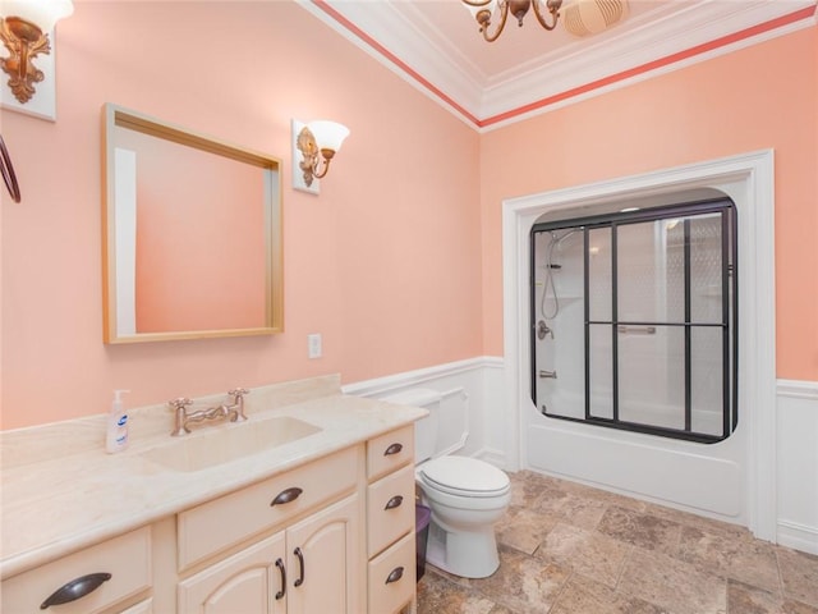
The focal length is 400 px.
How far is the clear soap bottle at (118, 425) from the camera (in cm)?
116.2
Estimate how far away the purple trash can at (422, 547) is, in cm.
184.1
